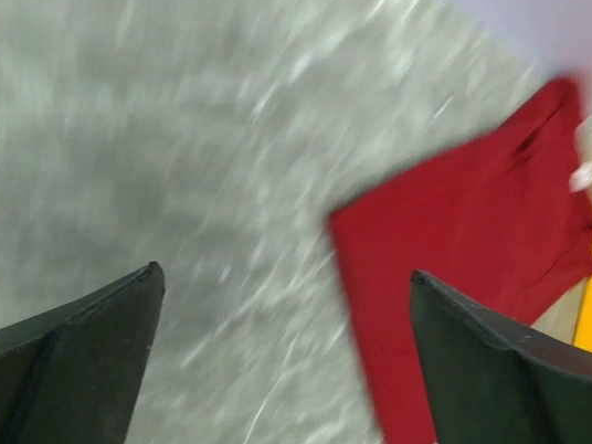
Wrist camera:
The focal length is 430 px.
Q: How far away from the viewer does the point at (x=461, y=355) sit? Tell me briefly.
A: The range from the camera to the point at (x=461, y=355) is 3.9 inches.
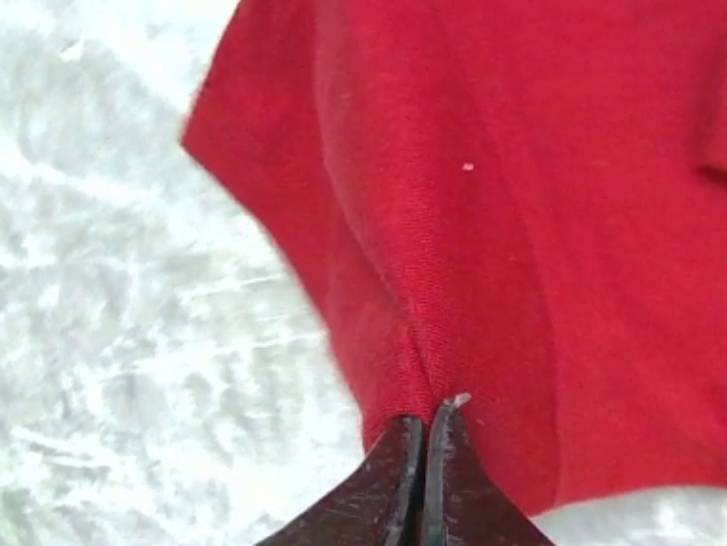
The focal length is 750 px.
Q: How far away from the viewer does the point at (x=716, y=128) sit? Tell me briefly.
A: The range from the camera to the point at (x=716, y=128) is 9.0 inches.
